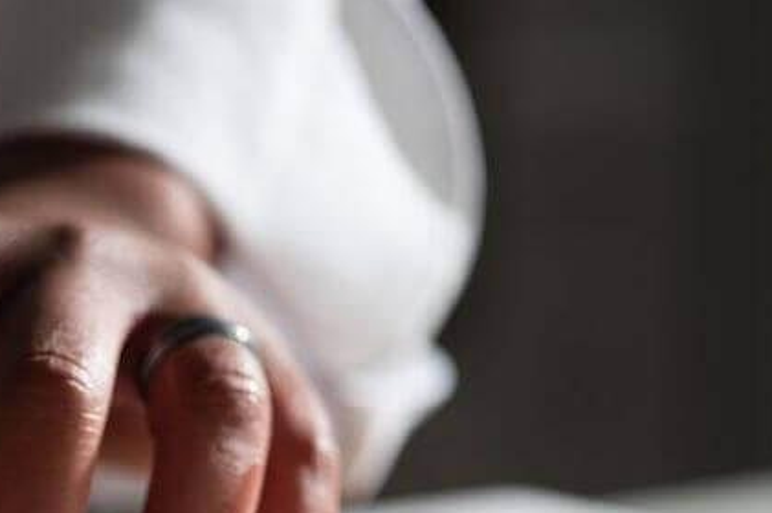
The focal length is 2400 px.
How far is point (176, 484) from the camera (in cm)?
44.1
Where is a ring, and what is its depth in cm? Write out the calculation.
Pixel: (186, 338)
Endpoints: (140, 361), (239, 323)
Span in pixels = sqrt((239 - 140)^2 + (361 - 323)^2) = 106 px
Real span ≈ 2.1 cm
Depth = focal length * real span / span in pixels = 2400 * 2.1 / 106 = 47.5 cm
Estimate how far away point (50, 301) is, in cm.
45.1
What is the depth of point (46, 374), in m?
0.436
